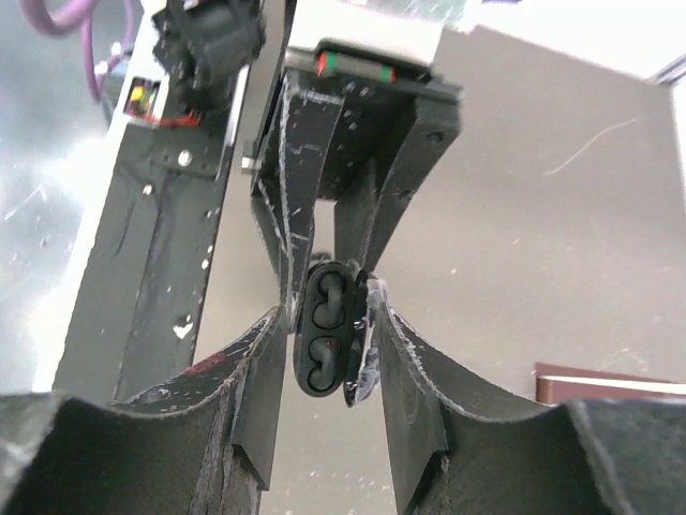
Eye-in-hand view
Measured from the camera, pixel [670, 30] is 68 centimetres away.
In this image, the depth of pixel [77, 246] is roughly 41 centimetres.
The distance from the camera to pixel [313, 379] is 20 centimetres.
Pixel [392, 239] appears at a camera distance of 51 centimetres.
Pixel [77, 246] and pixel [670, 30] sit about 91 centimetres from each other.
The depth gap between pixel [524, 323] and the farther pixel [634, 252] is 8 centimetres.
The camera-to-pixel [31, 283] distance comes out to 39 centimetres.
